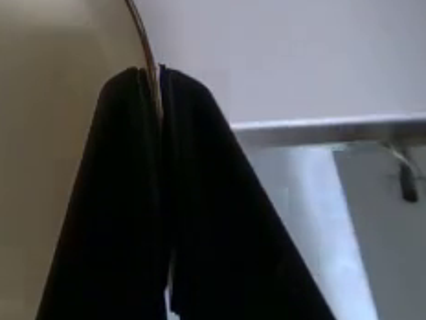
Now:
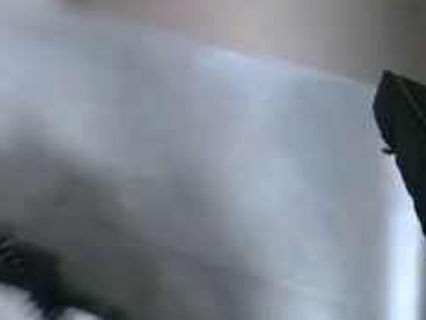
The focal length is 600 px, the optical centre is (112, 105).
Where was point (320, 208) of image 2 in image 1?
hidden
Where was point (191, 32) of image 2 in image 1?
hidden
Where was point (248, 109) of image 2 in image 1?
hidden
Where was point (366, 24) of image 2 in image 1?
hidden
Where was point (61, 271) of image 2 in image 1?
out of view
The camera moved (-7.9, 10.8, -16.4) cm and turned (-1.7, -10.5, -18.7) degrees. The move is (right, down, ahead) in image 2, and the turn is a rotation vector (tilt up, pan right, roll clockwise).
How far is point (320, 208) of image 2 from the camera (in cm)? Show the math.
Same point in image 1: hidden, so can't triangulate
Depth ≈ 72.0 cm
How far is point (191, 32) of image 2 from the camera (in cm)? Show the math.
Same point in image 1: hidden, so can't triangulate
Depth ≈ 66.1 cm
